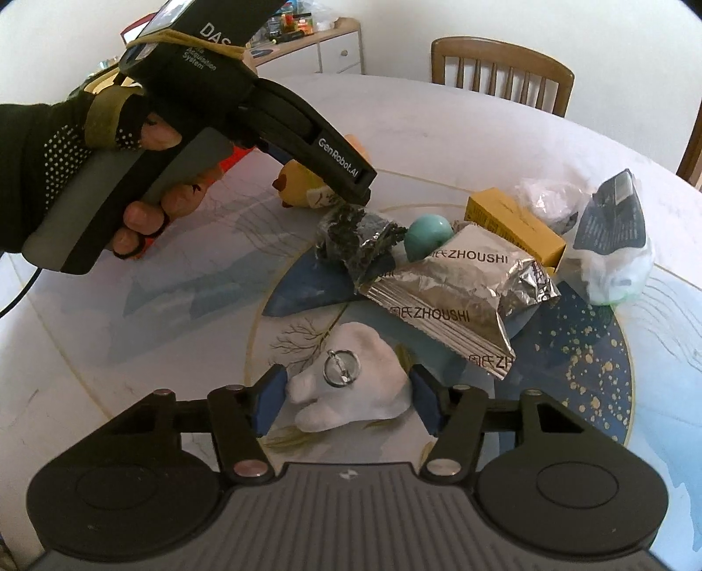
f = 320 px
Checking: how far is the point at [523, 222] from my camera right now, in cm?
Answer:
Maybe 18.8cm.
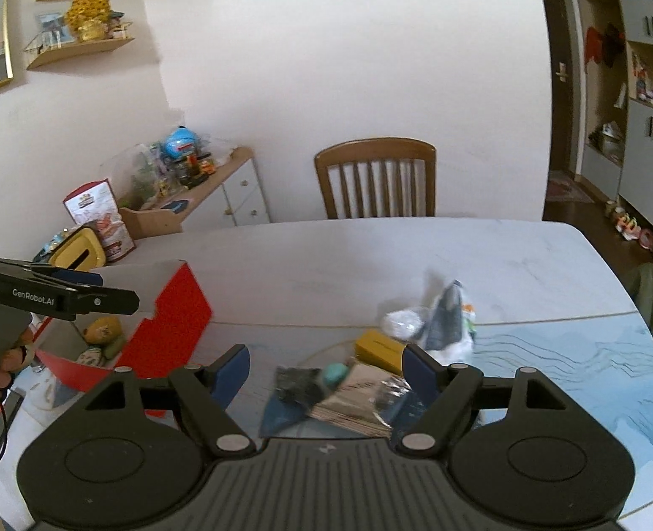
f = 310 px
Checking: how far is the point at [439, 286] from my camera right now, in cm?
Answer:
Maybe 44.7cm.
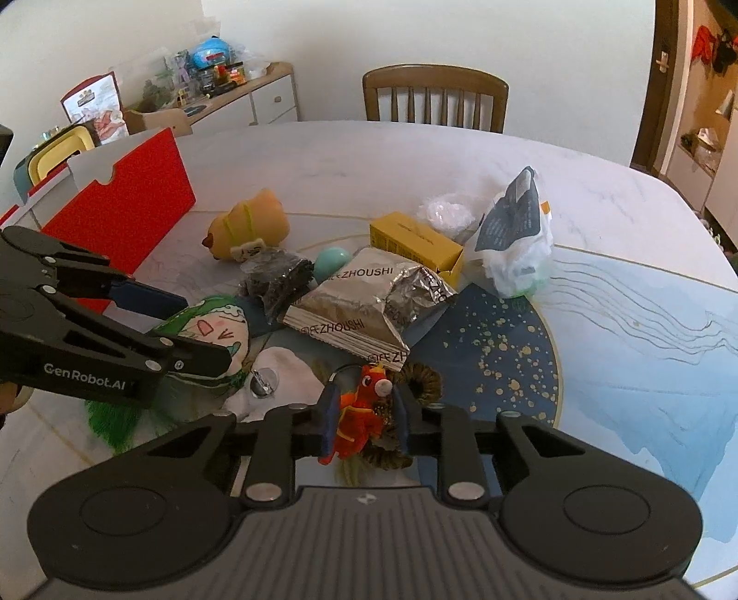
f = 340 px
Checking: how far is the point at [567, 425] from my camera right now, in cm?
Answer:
Maybe 16.8cm.
